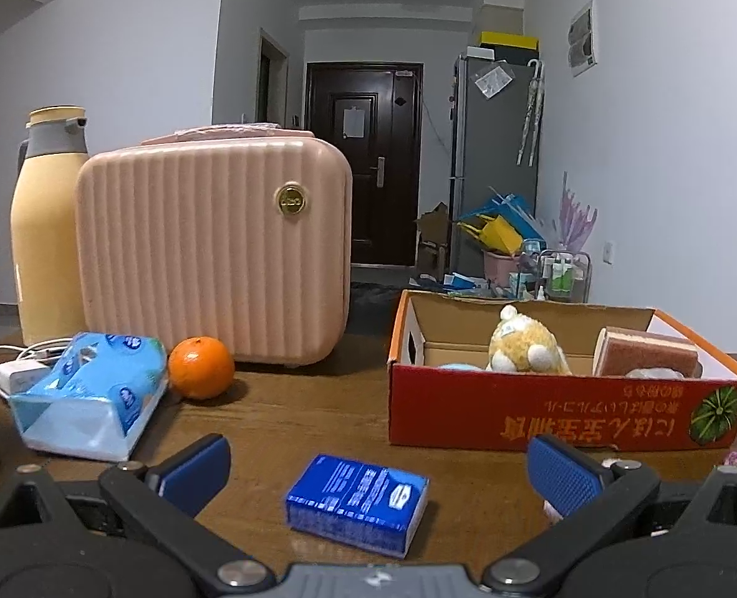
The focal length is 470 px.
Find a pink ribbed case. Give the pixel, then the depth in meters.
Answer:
(215, 244), 0.437 meters

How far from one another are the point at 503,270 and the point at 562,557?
260.8 cm

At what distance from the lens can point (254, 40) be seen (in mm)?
2925

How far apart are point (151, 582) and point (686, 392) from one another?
38.3 centimetres

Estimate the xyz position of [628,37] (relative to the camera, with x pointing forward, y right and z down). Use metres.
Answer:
(1.402, 0.999, -1.038)

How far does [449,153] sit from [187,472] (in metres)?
4.728

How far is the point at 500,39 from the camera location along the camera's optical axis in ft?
8.952

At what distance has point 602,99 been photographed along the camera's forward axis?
174.1cm

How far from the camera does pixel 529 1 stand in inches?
109.74

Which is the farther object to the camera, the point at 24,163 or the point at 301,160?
the point at 24,163

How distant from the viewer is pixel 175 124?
8.049 ft

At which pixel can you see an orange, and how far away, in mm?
(201, 369), 392 mm

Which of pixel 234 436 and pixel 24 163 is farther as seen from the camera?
pixel 24 163

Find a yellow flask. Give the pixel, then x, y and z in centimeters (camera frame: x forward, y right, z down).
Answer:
(43, 232), at (46.0, -39.1, -8.6)

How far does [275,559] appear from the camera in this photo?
22.7cm

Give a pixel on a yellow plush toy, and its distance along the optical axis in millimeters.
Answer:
(524, 344), 333 millimeters

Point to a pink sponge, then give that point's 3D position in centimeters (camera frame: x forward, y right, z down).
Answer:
[648, 353], at (37.7, 26.1, 4.8)

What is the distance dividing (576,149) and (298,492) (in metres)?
2.334

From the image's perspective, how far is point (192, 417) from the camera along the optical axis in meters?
0.377

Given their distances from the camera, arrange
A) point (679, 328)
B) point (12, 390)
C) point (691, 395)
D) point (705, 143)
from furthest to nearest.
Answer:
point (705, 143)
point (679, 328)
point (12, 390)
point (691, 395)

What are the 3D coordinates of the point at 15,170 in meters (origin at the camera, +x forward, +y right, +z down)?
(2.558, -2.536, -0.963)

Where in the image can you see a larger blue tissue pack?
(90, 393)

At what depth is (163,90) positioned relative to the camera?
2398mm
